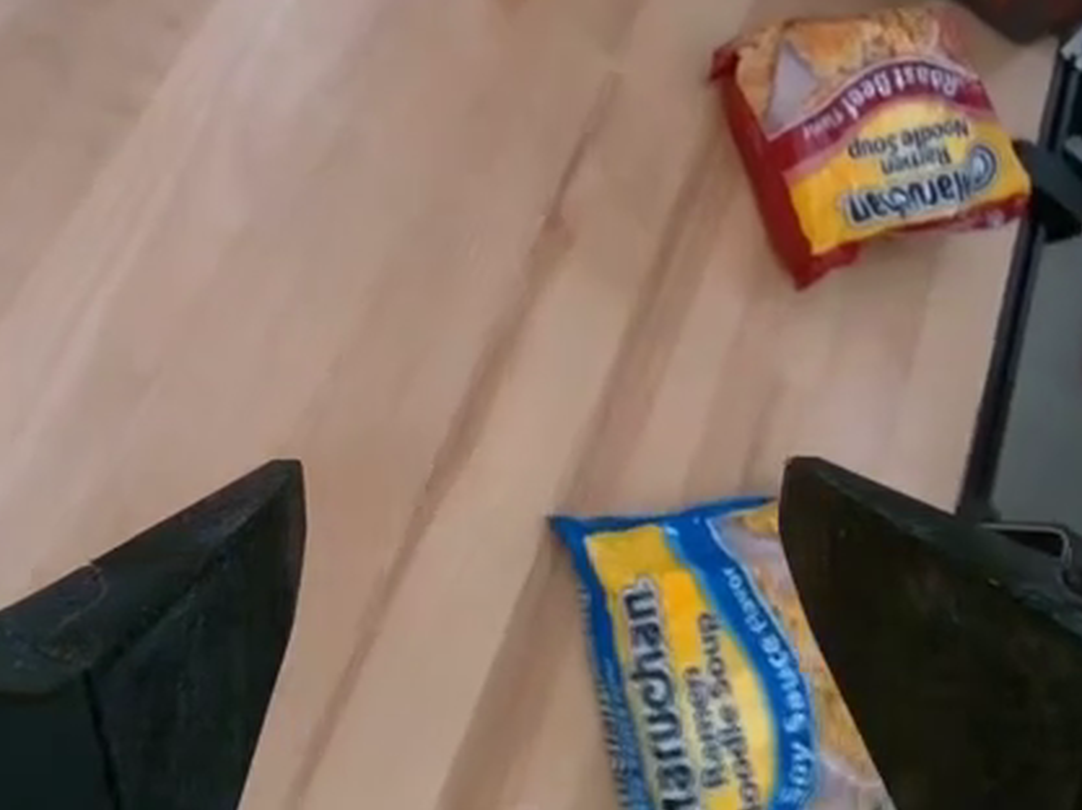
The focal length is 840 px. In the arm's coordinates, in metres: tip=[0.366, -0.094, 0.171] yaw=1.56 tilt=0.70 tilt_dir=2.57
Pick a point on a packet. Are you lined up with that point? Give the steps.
Packet: at (867, 131)
Spot straight below the gripper: (283, 536)
Gap right in the image ≈ 0.221 m
Gap up in the image ≈ 0.164 m
Image right, in the arm's axes = (cos(yaw), sin(yaw)) = (cos(1.56), sin(1.56)) = (0.011, 1.000)
Image up, in the arm's axes = (-sin(yaw), cos(yaw)) = (-1.000, 0.011)
Move = gap right × image right + gap up × image up = 0.221 × (0.011, 1.000) + 0.164 × (-1.000, 0.011) = (-0.162, 0.223) m
New position = tip + move = (0.366, -0.094) + (-0.162, 0.223) = (0.204, 0.129) m
Distance to move = √((-0.162)² + 0.223²) = 0.276 m
Lined up (within 0.02 m)? 0.276 ≥ 0.02, so no
